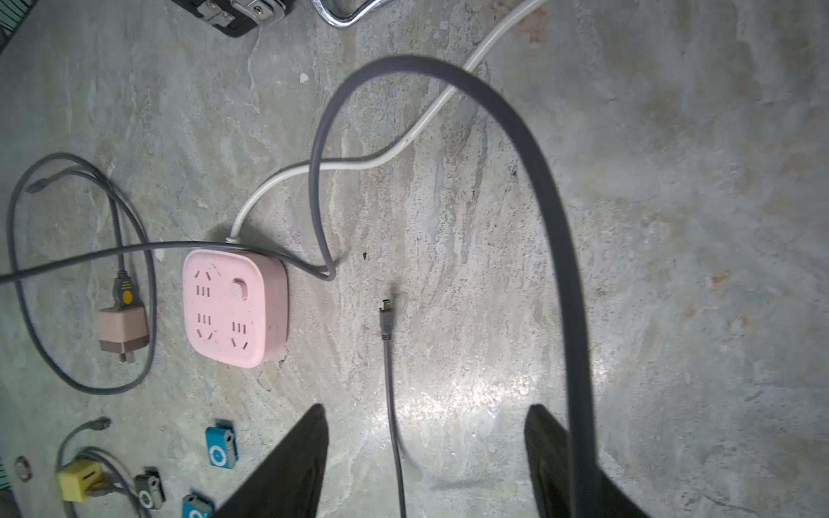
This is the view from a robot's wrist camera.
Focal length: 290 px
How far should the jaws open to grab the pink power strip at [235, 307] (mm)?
104 millimeters
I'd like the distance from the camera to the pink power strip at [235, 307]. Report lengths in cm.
26.2 centimeters
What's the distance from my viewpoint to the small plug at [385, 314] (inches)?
9.8 inches
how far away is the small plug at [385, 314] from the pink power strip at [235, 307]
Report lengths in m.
0.138 meters
